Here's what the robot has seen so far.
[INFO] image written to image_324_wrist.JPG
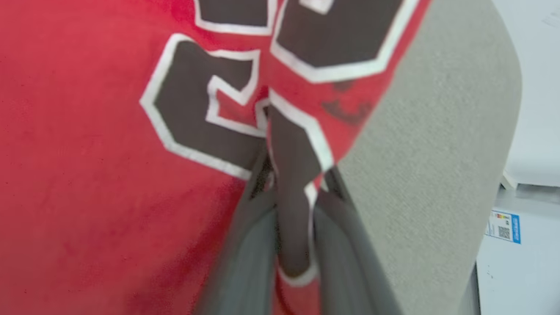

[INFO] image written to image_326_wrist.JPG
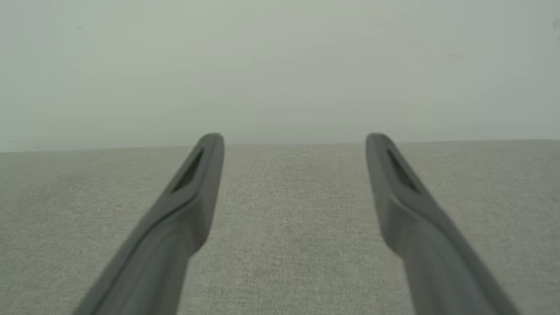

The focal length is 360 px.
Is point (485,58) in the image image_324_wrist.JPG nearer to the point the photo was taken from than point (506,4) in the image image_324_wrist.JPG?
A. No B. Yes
B
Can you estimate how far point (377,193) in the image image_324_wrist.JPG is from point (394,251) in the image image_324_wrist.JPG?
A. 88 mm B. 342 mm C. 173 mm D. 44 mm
D
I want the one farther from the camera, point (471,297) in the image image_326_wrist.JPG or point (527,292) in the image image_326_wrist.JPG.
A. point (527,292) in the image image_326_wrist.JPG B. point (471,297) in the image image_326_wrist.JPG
A
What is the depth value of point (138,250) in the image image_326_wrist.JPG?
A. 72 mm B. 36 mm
A
